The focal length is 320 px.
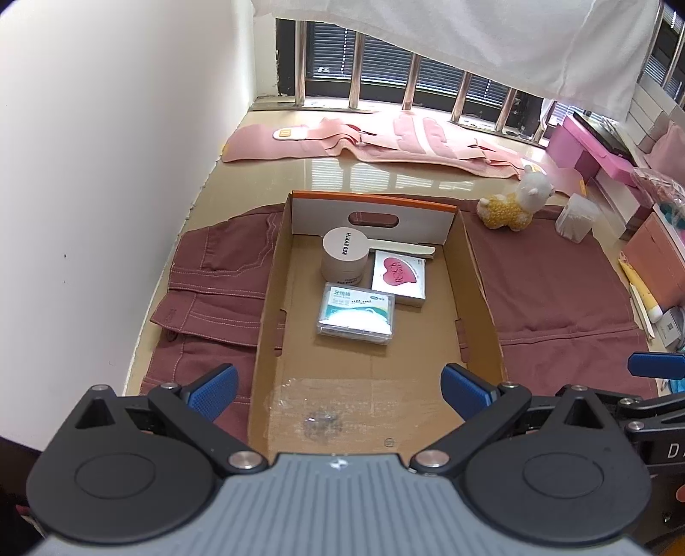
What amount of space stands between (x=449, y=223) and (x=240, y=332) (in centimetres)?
30.3

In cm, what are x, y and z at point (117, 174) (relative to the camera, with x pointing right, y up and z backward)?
(-23.4, 12.0, -26.2)

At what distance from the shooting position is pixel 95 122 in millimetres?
202

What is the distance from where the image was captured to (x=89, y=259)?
236 millimetres

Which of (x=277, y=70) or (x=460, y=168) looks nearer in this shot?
(x=460, y=168)

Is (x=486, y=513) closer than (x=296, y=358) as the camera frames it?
Yes

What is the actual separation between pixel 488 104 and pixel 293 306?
0.81 meters

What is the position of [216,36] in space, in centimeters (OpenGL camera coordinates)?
(-21.9, 44.4, -40.4)

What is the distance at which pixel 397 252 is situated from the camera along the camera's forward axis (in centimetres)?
41.6

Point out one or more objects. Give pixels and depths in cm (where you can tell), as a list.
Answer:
- clear floss-pick case (356,313)
- heart-printed flat box (400,277): 38.6 cm
- yellow-and-white alpaca toy (516,201): 44.3 cm
- open cardboard box (479,274)
- white round jar (345,255): 35.5 cm
- translucent cotton-swab box (576,218): 45.8 cm

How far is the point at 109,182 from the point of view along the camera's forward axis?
0.25 m

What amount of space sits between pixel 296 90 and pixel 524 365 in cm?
72.7

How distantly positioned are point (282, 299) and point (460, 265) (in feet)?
0.73

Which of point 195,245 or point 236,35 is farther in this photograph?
point 236,35

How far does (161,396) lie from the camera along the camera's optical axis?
0.08 meters

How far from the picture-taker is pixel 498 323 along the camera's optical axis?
1.236 feet

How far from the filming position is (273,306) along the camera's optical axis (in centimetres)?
32.1

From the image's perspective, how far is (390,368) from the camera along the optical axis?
33.4 cm
